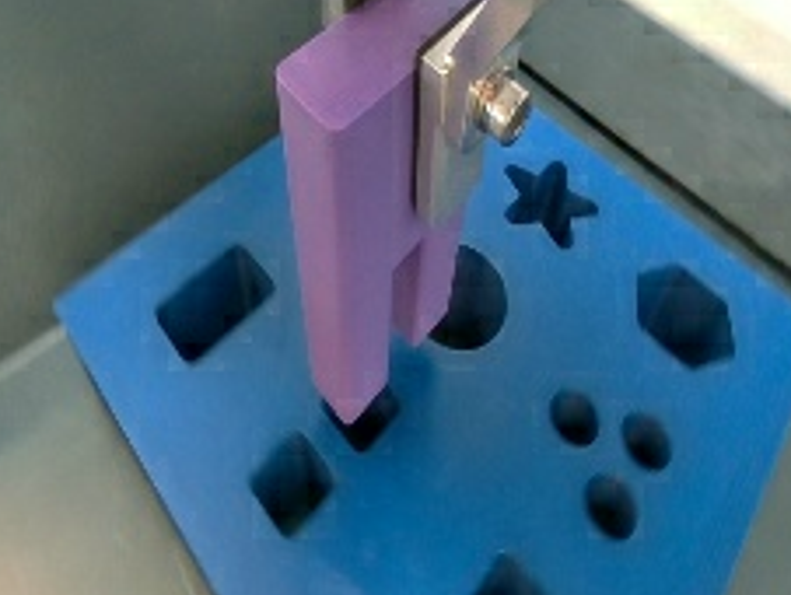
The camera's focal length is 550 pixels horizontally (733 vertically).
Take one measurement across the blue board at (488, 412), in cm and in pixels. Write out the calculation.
Actual span ≈ 24.1 cm
Edge pixels: (208, 573), (743, 267)
Apparent span = √((743 - 208)² + (573 - 267)²) = 616 px
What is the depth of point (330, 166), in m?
0.119
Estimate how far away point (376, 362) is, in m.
0.176
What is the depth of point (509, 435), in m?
0.198
